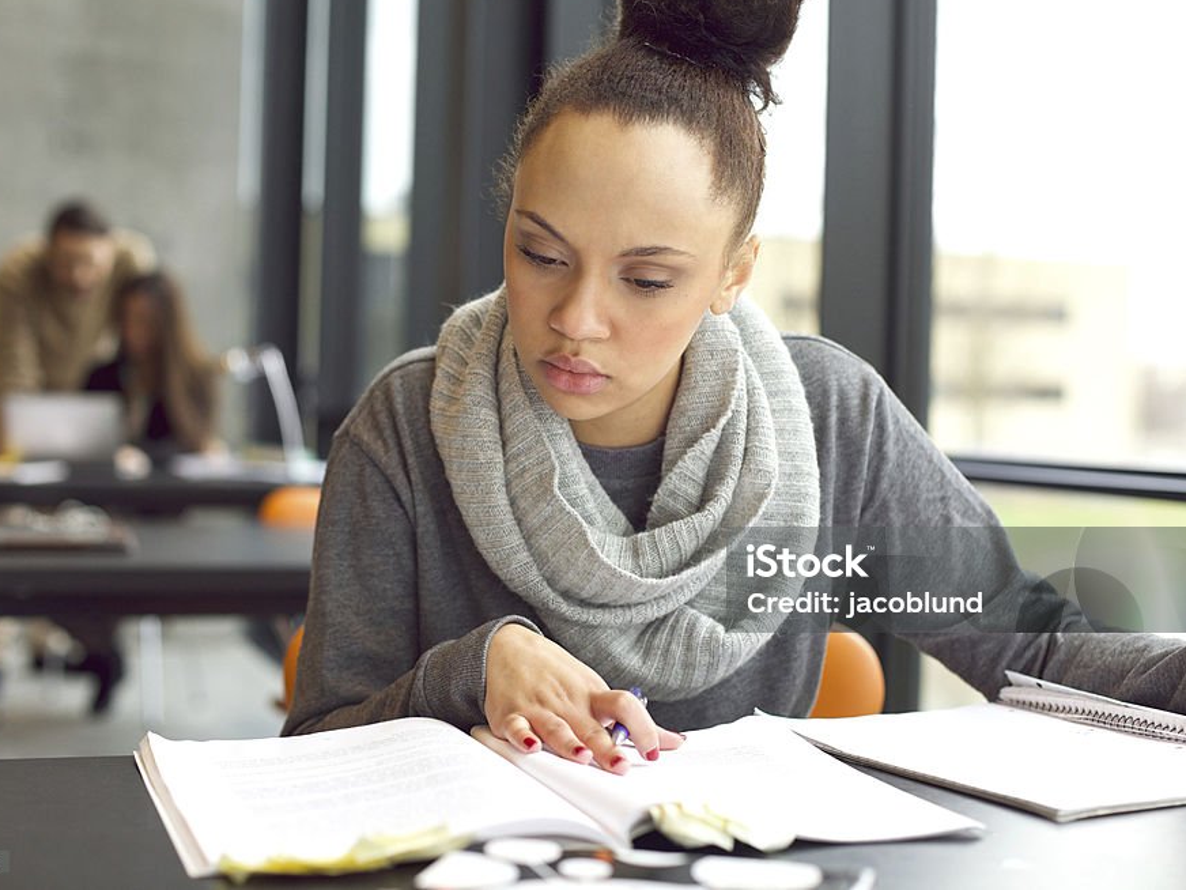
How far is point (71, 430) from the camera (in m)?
4.520
